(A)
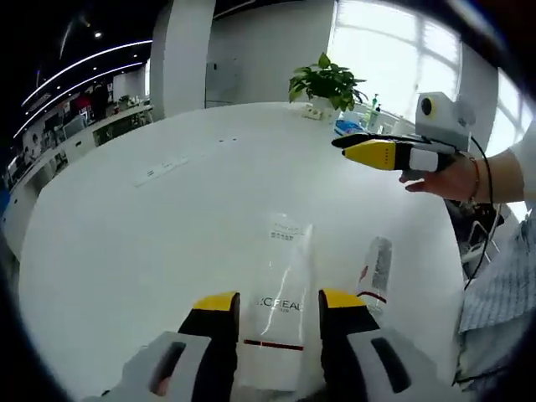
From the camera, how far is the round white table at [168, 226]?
approximately 19.2 cm
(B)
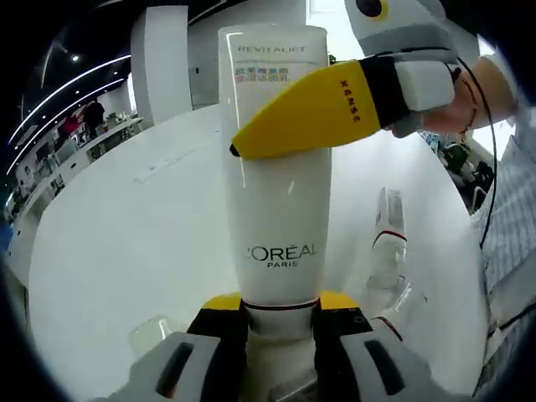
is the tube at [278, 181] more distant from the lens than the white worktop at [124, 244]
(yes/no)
no
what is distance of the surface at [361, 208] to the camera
approximately 19.2 cm
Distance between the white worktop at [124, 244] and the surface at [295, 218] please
approximately 20.6 cm
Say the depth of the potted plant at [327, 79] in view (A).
approximately 64.0 cm
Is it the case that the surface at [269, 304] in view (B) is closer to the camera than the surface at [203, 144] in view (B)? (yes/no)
yes
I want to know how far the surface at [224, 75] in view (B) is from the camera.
approximately 6.0 cm
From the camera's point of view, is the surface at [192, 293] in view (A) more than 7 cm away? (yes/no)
yes
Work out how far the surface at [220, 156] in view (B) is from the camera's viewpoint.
approximately 29.4 cm
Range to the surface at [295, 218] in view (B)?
approximately 6.6 cm
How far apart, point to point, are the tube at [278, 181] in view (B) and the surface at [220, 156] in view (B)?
approximately 26.8 cm
